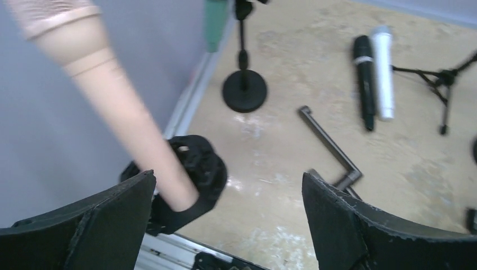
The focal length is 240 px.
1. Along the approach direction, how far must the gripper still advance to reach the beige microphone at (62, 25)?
About 69 millimeters.
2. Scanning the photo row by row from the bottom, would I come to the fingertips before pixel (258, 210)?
No.
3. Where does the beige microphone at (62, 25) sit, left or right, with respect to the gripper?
Left.
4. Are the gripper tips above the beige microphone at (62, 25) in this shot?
No.
